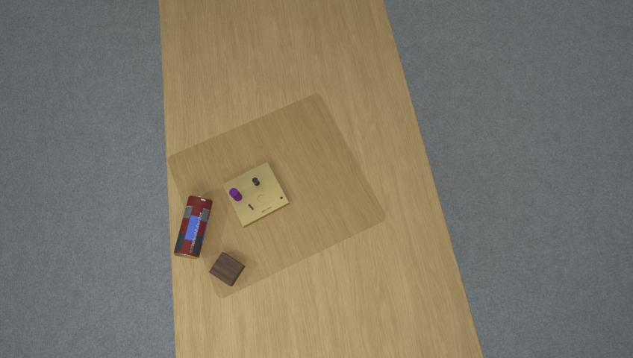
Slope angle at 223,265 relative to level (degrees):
0
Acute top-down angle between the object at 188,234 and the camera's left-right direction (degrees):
81
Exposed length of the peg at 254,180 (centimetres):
2.4
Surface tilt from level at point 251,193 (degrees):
0
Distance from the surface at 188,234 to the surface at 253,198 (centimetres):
15.7
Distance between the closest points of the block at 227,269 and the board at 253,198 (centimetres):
6.7
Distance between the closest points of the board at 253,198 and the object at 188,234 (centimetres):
3.4
